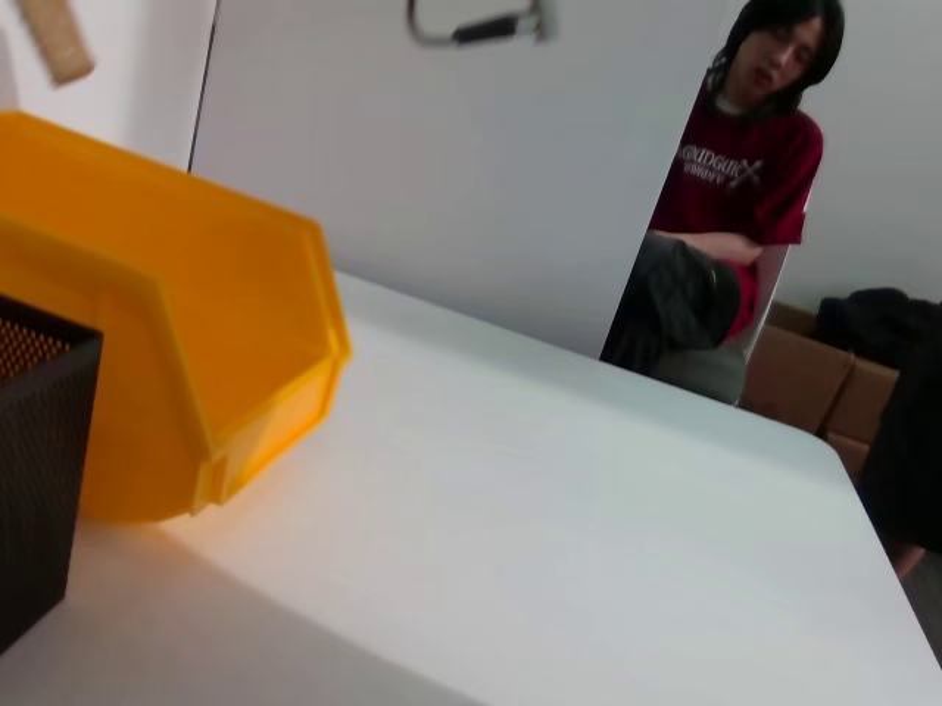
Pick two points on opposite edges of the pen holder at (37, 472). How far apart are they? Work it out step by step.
Physical span ~ 11.0 cm
Edges: (50, 315), (50, 609)
Span in pixels = 609 - 315 = 294 px
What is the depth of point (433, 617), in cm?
39.1
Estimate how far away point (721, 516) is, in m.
0.56
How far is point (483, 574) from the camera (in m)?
0.43
